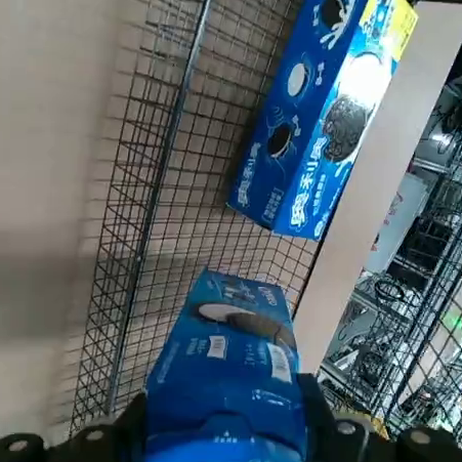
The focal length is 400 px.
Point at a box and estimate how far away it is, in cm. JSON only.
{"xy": [345, 46], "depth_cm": 24.2}
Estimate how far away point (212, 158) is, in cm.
28.5
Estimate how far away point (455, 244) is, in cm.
109.2
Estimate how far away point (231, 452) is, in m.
0.11
